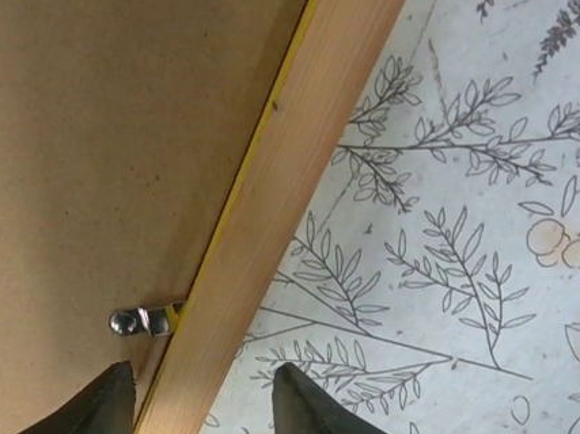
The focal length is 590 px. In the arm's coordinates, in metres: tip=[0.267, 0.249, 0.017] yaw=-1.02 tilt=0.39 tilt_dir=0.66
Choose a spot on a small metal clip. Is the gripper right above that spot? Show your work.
Small metal clip: at (137, 320)
Where the gripper would land: (203, 362)
Gap right in the picture ≈ -0.016 m
Gap up in the picture ≈ 0.012 m
Picture right, in the arm's axes = (cos(yaw), sin(yaw)) = (cos(-1.02), sin(-1.02)) = (0.523, -0.852)
Picture up, in the arm's axes = (-sin(yaw), cos(yaw)) = (0.852, 0.523)
Move = gap right * picture right + gap up * picture up = -0.016 * (0.523, -0.852) + 0.012 * (0.852, 0.523) = (0.002, 0.020) m
Target = tip + move = (0.267, 0.249) + (0.002, 0.020) = (0.269, 0.269) m
Distance to move = sqrt(0.002^2 + 0.020^2) = 0.02010 m
Lined up (within 0.02 m)? 0.02010 >= 0.02, so no
